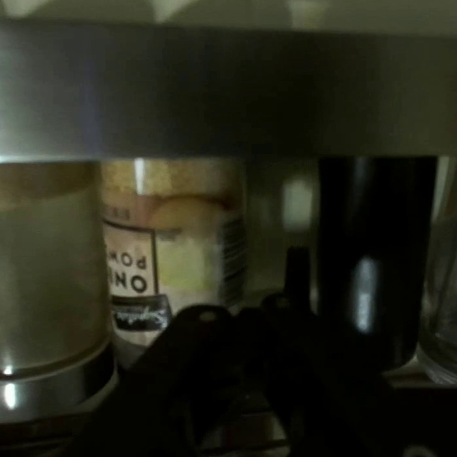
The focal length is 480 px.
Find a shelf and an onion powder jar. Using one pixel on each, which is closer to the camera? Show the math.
Shelf: pixel (293, 92), depth ≈ 9.4 cm
Onion powder jar: pixel (175, 247), depth ≈ 13.2 cm
Depths: 9.4 < 13.2
Closer: shelf
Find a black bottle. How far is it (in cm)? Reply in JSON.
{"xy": [375, 247], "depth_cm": 14.7}
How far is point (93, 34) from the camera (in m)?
0.085
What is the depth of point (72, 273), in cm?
13.9
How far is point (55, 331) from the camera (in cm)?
13.7
